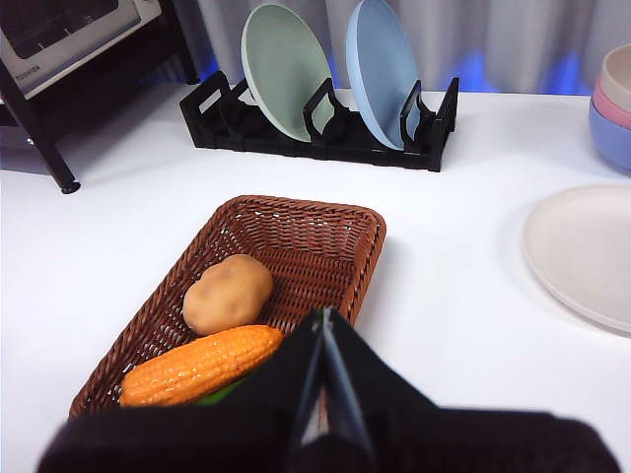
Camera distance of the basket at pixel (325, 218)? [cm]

The basket at pixel (325, 218) sits about 46.9 cm away.

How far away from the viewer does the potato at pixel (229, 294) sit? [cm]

39.1 cm.

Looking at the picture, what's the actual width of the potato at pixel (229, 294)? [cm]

8.4 cm wide.

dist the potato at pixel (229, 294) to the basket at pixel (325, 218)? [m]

Roughly 0.135 m.

